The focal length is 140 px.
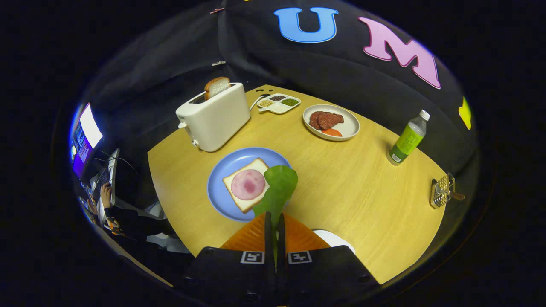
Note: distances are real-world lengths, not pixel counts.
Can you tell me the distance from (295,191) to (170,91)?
992 mm

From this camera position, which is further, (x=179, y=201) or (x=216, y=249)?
(x=179, y=201)

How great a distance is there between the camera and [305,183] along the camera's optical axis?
31.1 cm

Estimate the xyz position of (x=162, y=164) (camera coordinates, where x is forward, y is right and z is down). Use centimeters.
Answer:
(38.6, -41.6, 2.4)

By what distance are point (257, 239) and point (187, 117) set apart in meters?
0.329

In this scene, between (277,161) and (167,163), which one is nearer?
(277,161)

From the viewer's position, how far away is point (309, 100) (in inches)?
22.64

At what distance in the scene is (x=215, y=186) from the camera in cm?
29.9

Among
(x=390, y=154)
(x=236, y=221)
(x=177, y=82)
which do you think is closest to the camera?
(x=236, y=221)

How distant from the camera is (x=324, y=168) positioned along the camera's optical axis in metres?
0.335

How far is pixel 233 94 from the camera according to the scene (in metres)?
0.348

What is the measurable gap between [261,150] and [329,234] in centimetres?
27.1

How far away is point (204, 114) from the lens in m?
0.295

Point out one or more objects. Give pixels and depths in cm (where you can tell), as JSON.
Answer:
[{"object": "green bottle", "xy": [407, 138]}, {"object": "greens", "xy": [277, 188]}, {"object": "white tray", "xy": [337, 238], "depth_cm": 21.7}, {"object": "tomato slice", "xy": [332, 132], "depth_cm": 40.3}, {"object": "table", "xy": [349, 192], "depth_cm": 28.7}, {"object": "white plate", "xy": [349, 123], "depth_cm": 43.7}]

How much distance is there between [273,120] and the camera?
0.475 m

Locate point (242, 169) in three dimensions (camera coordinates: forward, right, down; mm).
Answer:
(315, -79, 28)

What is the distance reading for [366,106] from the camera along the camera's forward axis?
1.608ft

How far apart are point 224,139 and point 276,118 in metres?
0.207
